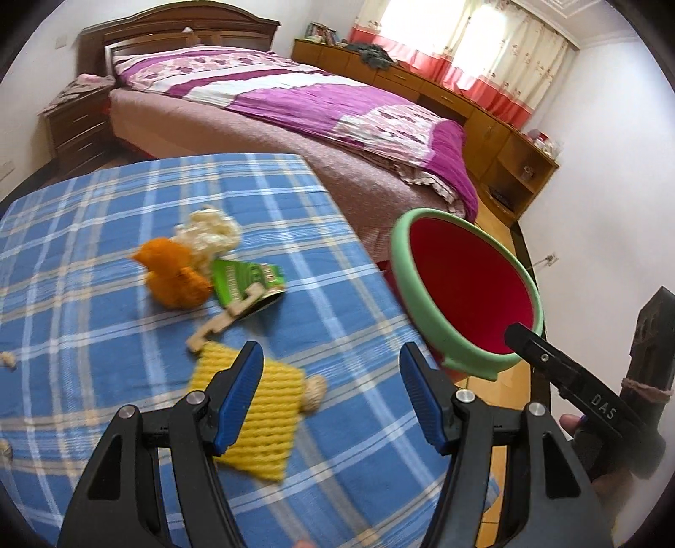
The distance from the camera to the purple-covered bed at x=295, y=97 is 78.3 centimetres.
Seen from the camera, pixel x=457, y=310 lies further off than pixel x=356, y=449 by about 28.8 centimetres.
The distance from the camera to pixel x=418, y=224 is 34.5 centimetres.
